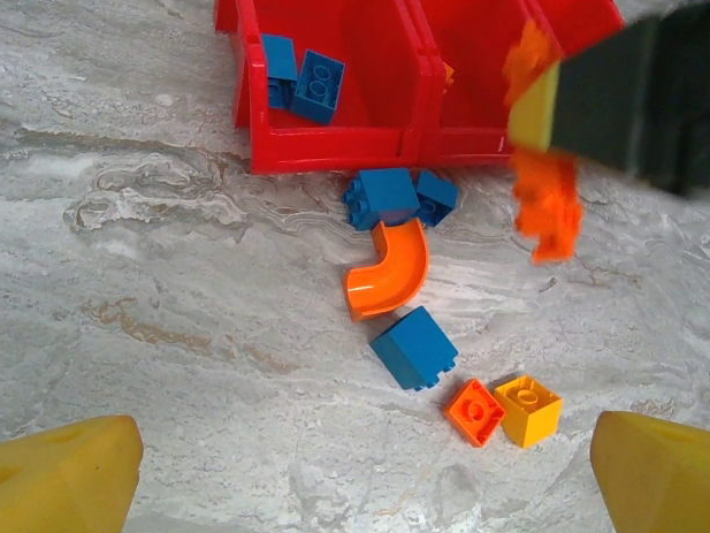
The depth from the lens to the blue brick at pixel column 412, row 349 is 273 mm.
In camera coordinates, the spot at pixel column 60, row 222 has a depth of 260 mm.
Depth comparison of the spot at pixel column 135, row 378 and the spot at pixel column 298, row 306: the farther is the spot at pixel column 298, row 306.
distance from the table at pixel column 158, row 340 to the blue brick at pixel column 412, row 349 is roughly 148 mm
